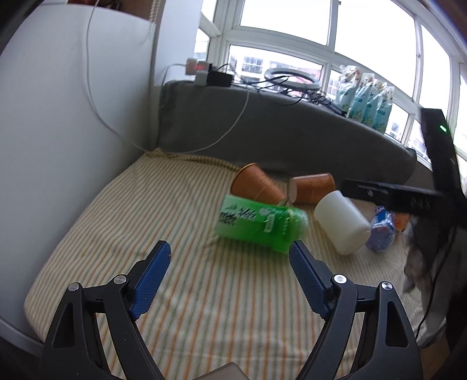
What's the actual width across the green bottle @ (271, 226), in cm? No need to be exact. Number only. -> 5
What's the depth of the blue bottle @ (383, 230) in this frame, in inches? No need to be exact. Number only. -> 9
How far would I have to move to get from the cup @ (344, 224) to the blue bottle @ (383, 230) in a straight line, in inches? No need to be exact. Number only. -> 4
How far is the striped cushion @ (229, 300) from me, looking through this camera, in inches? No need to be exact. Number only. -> 7
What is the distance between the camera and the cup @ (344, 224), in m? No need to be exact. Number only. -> 0.23
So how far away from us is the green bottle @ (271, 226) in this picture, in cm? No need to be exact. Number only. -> 22
